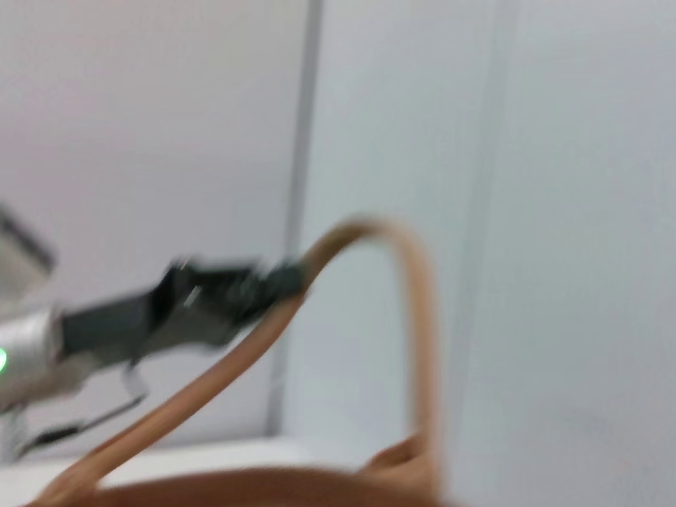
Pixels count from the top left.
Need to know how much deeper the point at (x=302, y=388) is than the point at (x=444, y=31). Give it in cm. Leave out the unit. 23.6
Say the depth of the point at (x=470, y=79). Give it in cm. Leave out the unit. 61.0
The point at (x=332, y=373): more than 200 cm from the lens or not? No.
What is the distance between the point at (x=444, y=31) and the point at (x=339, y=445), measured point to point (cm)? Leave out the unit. 49.7
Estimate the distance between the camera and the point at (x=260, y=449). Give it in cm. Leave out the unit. 89.5
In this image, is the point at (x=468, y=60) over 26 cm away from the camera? Yes.
